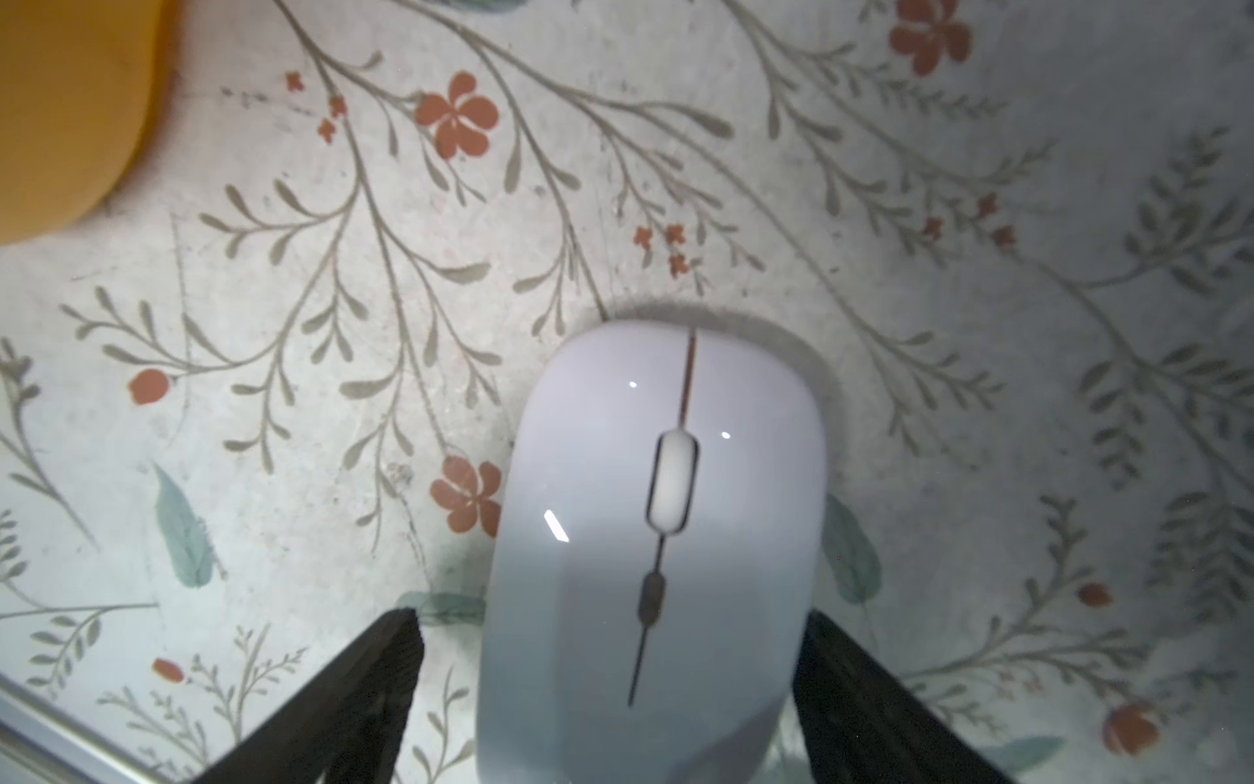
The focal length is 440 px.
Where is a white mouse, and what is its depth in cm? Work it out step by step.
Location: (655, 562)
Edge pixels: (497, 542), (812, 590)
Size in the image = sqrt((812 - 497)**2 + (590 - 542)**2) = 319 px
True size ~ 5.5 cm
Depth = focal length * true size / size in the image = 440 * 5.5 / 319 = 7.6 cm
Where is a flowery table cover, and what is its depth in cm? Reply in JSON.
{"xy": [938, 194], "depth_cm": 8.1}
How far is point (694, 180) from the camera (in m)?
0.084
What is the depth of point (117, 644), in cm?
11.3
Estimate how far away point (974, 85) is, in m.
0.078
